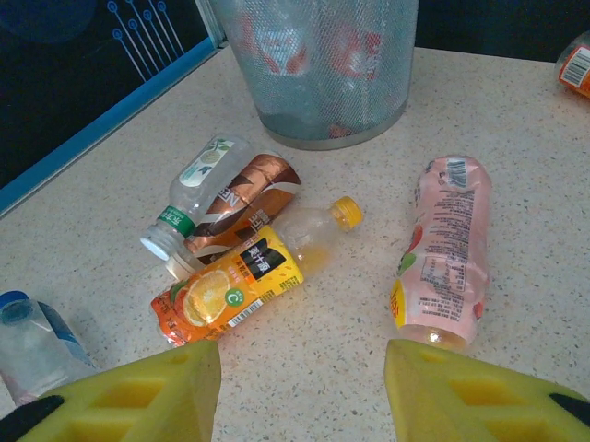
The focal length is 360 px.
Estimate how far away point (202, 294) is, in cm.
29.9
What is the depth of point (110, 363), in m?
0.341
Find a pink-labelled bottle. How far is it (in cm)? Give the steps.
Location: (443, 278)
Edges: (411, 241), (486, 259)
Apparent size = √((486 − 411)² + (259 − 241)²) = 77 px
True size ≈ 5.6 cm
Depth = focal length × true size / apparent size = 360 × 5.6 / 77 = 26.2 cm
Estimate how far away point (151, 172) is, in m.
0.516
